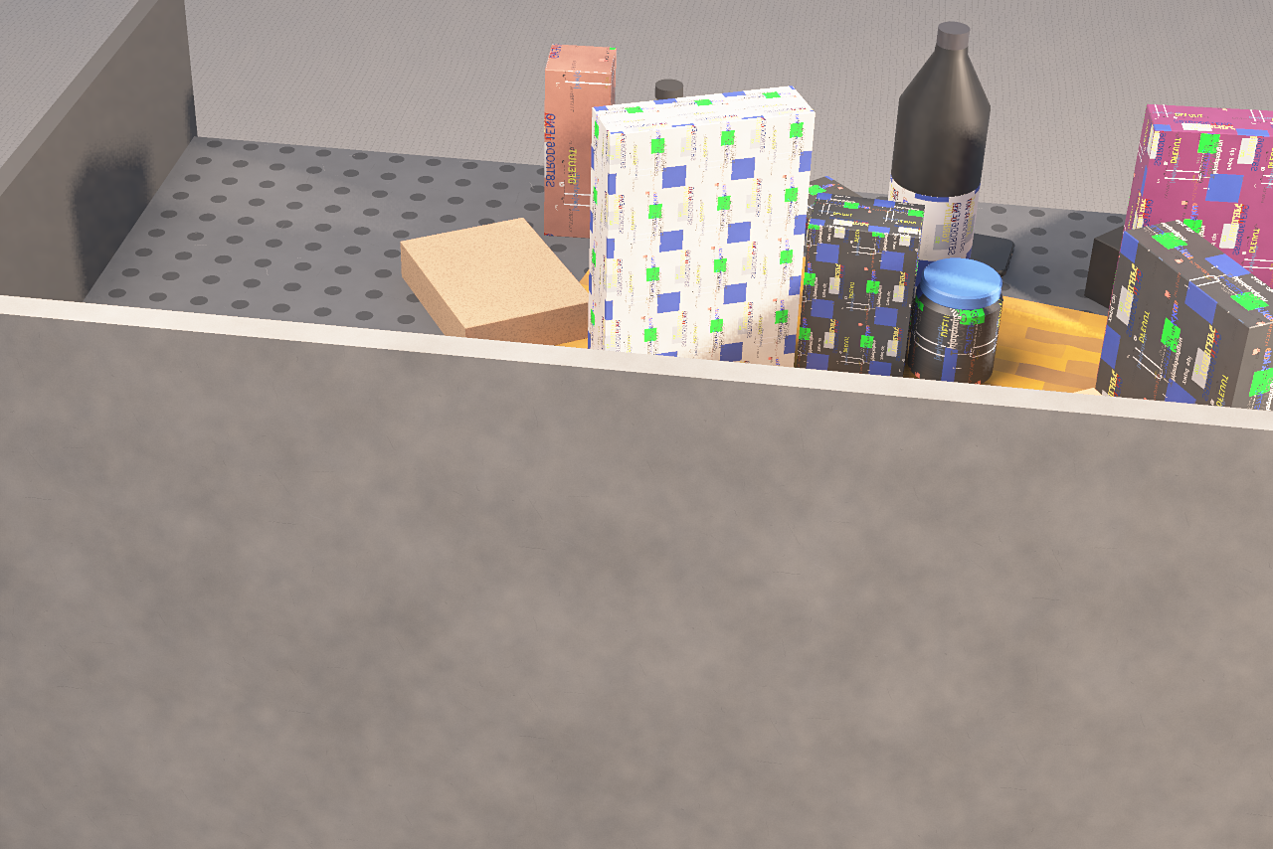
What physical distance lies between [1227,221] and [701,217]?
0.473 metres

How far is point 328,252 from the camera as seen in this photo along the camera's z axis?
2.196 m

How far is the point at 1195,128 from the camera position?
1.828m

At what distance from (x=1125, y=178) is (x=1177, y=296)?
6.760ft

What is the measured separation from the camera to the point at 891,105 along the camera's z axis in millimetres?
3983

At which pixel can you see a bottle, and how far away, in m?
(942, 147), 1.977 m

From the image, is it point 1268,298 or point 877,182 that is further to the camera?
point 877,182

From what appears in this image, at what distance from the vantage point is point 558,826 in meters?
1.399

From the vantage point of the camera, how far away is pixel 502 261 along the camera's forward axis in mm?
2104

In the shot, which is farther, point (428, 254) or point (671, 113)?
point (428, 254)

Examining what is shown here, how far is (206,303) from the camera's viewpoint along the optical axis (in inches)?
82.76

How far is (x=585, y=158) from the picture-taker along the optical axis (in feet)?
7.160

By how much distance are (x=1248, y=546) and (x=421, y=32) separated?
10.562 ft

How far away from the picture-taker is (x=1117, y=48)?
4238 mm

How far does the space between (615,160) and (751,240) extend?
0.544 ft

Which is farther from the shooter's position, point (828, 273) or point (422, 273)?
point (422, 273)

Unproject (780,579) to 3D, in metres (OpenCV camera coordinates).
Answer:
(0.087, 0.094, 1.259)

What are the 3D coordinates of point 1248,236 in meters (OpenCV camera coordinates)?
(0.552, -0.170, 1.877)
